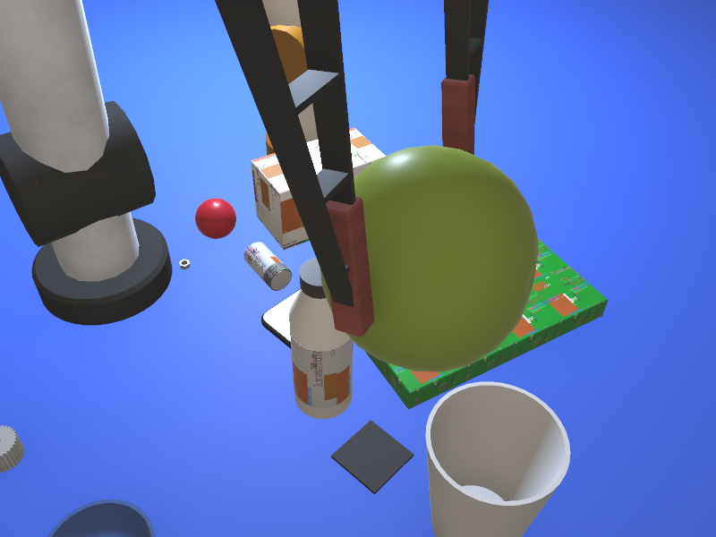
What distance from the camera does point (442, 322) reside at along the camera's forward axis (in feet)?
0.60

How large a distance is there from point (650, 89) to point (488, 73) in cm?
22.8

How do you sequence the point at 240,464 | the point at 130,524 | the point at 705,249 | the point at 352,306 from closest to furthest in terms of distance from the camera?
the point at 352,306
the point at 130,524
the point at 240,464
the point at 705,249

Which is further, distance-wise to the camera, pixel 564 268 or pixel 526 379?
pixel 564 268

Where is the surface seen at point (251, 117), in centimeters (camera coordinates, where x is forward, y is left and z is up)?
(93.7, 14.0, 19.8)

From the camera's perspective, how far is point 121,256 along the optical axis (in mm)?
661

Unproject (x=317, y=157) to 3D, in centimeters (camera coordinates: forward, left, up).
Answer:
(74.1, 4.2, 11.5)

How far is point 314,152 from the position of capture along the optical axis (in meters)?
0.75

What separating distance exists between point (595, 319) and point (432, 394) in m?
0.19

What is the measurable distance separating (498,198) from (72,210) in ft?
1.59

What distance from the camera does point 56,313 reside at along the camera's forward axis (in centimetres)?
66.6

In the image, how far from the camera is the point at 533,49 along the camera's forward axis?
1090 mm

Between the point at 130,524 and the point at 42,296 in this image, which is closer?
the point at 130,524

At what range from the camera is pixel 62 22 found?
492mm

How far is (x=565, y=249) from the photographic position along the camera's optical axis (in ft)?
2.49

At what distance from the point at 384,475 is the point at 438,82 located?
629 mm

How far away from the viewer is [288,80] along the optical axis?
30.04 inches
